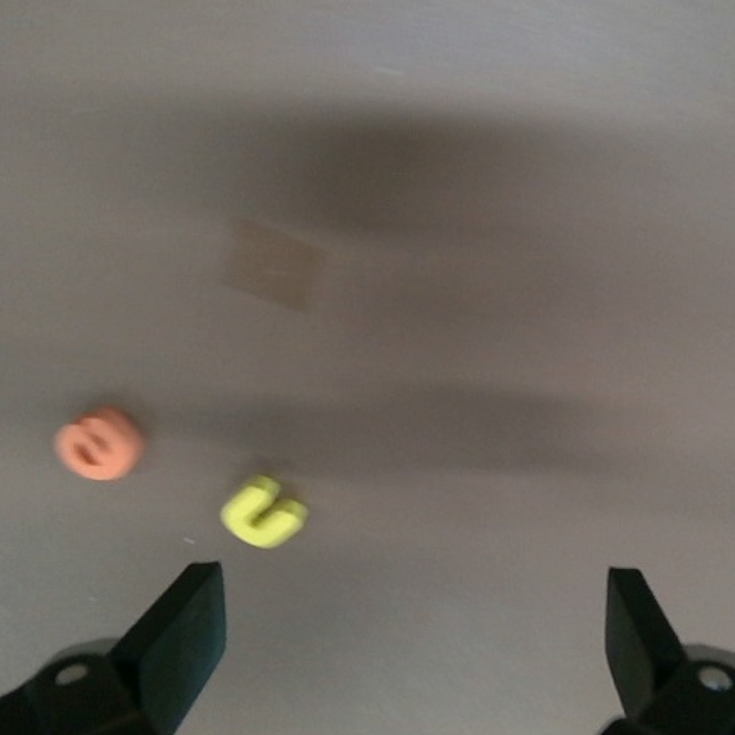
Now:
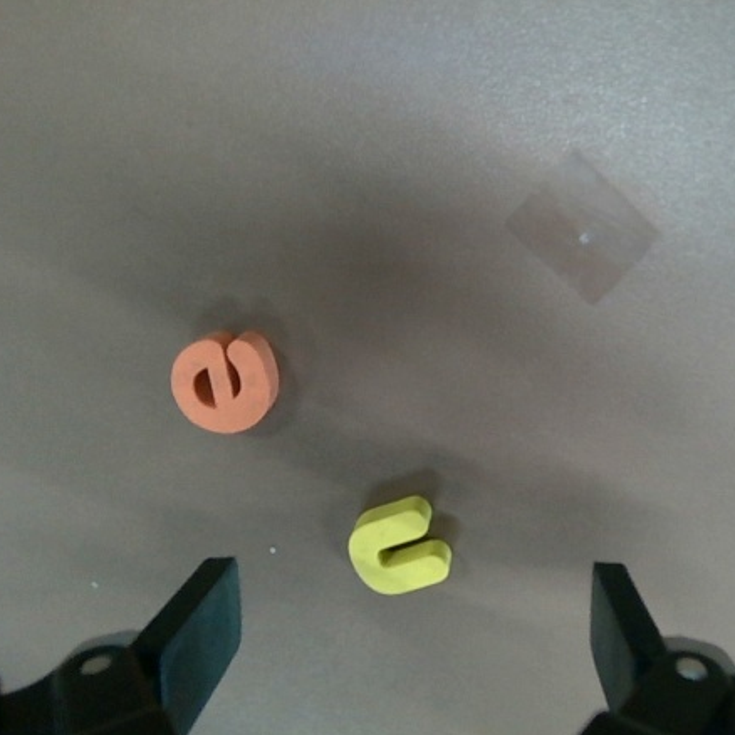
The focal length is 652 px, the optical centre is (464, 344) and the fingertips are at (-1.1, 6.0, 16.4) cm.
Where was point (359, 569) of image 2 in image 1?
[240, 535]
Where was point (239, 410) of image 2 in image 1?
[117, 460]
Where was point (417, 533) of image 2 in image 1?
[267, 502]
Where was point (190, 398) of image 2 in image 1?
[80, 464]
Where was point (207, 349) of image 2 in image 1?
[72, 431]
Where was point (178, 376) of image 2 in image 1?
[64, 453]
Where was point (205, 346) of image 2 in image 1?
[68, 429]
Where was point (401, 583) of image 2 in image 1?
[271, 537]
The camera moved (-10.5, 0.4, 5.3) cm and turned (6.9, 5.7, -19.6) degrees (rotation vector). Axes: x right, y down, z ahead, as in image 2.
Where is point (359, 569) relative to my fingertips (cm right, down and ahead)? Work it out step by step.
In image 1: (240, 535)
Lens distortion: small
Corrected for the turn = (240, 535) rotated by (-6.9, -5.7, 19.6) degrees = (85, 526)
Parallax in x = 85 - 359 = -274 px
Pixels from centre = 85 - 464 = -379 px
Depth = (focal length × move right - pixels from centre × move ahead) / parallax = (652 × (-10.5) - (-379) × 5.3) / (-274) = (-6846 - (-2008.7)) / (-274) = -4837.3 / (-274) = 17.7 cm
Right of the camera = (x - centre x) × depth / focal length = (359 - 464) × 17.7 / 652 = -2.9 cm
Down from the camera = (y - centre y) × depth / focal length = (569 - 344) × 17.7 / 652 = 6.1 cm
From the fingertips = (right, down, depth) - fingertips = (-2.9, 6.1, 17.7) - (-1.1, 6.0, 16.4) = (-1.8, 0.1, 1.3) cm
Would closing now pinch that exact spot? maybe
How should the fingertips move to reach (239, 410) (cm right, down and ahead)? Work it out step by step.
In image 1: (117, 460)
Lens distortion: small
Corrected for the turn = (117, 460) rotated by (-6.9, -5.7, 19.6) degrees = (-13, 405)
Parallax in x = -13 - 239 = -252 px
Pixels from centre = -13 - 464 = -477 px
Depth = (focal length × move right - pixels from centre × move ahead) / parallax = (652 × (-10.5) - (-477) × 5.3) / (-252) = (-6846 - (-2528.1)) / (-252) = -4317.9 / (-252) = 17.1 cm
Right of the camera = (x - centre x) × depth / focal length = (239 - 464) × 17.1 / 652 = -5.9 cm
Down from the camera = (y - centre y) × depth / focal length = (410 - 344) × 17.1 / 652 = 1.7 cm
From the fingertips = (right, down, depth) - fingertips = (-5.9, 1.7, 17.1) - (-1.1, 6.0, 16.4) = (-4.8, -4.3, 0.7) cm
Would closing now pinch that exact spot? no
